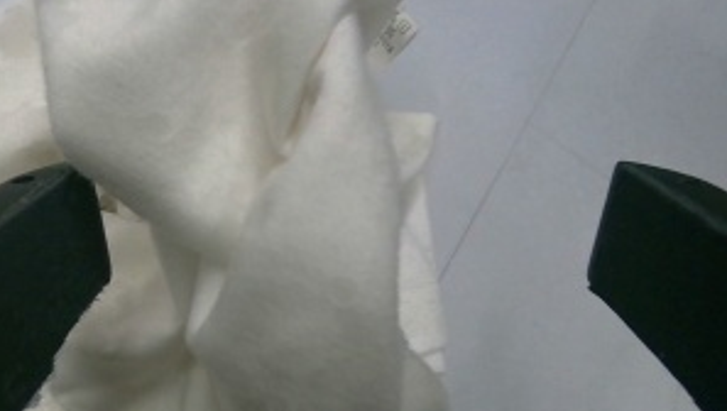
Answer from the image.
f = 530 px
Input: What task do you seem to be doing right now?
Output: Picking up or folding laundry
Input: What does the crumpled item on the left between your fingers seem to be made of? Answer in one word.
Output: Fabric
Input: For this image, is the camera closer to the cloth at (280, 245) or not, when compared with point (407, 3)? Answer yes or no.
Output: Yes.
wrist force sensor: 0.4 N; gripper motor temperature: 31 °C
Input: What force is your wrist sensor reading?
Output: My wrist force sensor reads 0.4 N.
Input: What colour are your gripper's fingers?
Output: Black
